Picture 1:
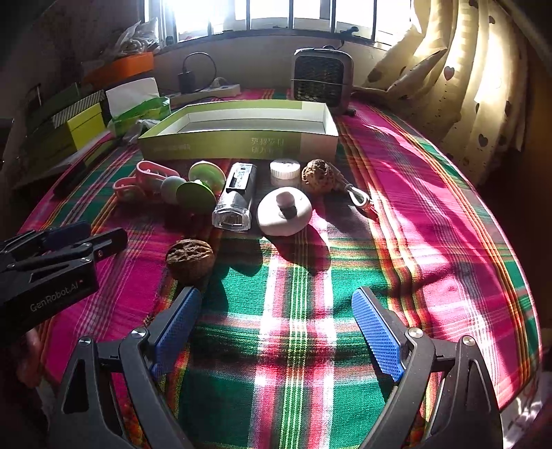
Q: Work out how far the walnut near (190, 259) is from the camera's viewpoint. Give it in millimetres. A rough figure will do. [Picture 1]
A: 111
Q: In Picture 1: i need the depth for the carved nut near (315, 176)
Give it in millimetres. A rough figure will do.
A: 165
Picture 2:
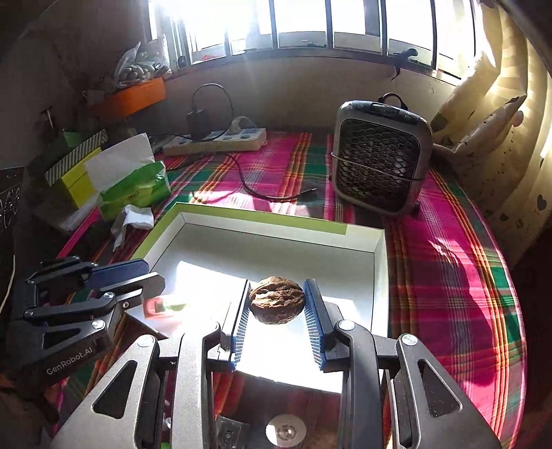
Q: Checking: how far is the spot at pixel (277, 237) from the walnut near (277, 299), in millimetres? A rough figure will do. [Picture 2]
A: 135
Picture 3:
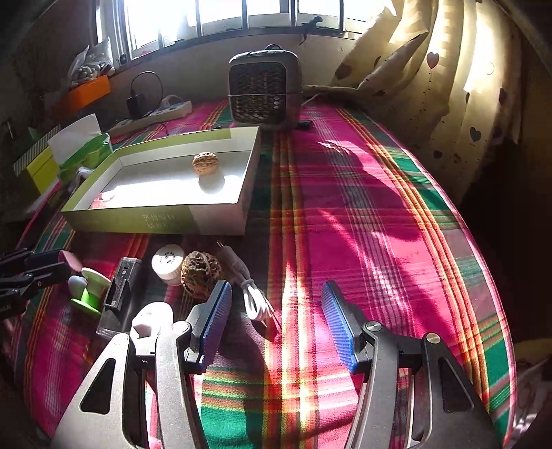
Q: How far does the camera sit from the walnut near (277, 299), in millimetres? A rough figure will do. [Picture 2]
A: 102
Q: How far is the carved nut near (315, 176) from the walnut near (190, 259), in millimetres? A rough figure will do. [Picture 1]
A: 114
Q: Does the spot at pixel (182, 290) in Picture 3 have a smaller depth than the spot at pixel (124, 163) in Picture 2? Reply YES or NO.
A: YES
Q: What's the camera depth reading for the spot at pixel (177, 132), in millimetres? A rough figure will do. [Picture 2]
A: 611
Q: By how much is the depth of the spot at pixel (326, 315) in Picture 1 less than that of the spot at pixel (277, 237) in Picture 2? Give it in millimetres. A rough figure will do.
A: 123
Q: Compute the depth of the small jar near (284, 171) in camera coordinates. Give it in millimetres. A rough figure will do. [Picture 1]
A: 177
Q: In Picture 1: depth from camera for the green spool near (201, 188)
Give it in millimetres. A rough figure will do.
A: 145
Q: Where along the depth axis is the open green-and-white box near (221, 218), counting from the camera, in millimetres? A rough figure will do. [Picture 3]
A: 155
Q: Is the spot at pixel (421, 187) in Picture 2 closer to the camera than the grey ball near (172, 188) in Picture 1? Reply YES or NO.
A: NO
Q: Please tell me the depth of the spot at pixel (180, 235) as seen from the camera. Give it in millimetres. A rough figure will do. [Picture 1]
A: 152
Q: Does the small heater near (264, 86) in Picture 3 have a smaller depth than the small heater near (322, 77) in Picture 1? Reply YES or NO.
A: YES
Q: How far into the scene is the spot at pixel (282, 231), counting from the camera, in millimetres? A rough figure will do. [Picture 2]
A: 225
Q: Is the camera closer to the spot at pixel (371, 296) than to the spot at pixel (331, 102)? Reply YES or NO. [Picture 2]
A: YES
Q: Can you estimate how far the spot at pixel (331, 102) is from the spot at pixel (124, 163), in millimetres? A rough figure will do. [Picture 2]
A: 483
